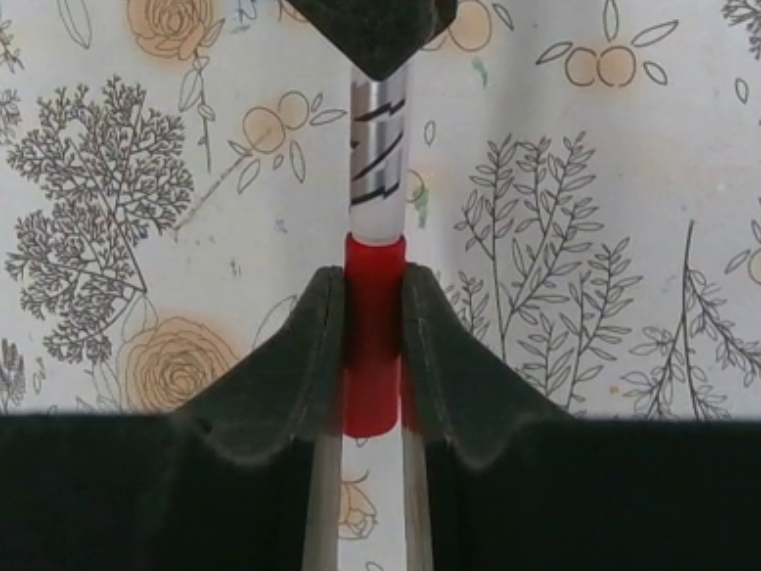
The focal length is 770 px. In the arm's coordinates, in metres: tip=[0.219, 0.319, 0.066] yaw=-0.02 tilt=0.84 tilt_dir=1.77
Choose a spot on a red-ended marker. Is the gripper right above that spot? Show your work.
Red-ended marker: at (376, 106)
Spot straight below the gripper: (425, 249)
Offset right in the picture ≈ 0.006 m (as if seen from straight overhead; perspective puts the point's pixel left of the landing spot)
Offset up in the picture ≈ 0.033 m
Picture right, in the arm's axes = (cos(yaw), sin(yaw)) = (cos(-0.02), sin(-0.02)) = (1.000, -0.020)
Picture up, in the arm's axes = (-sin(yaw), cos(yaw)) = (0.020, 1.000)
Move = offset right × picture right + offset up × picture up = 0.006 × (1.000, -0.020) + 0.033 × (0.020, 1.000) = (0.007, 0.033) m
Target = tip + move = (0.219, 0.319) + (0.007, 0.033) = (0.226, 0.352) m
Length of the move = √(0.007² + 0.033²) = 0.034 m
Lined up (within 0.02 m)? 0.034 ≥ 0.02, so no
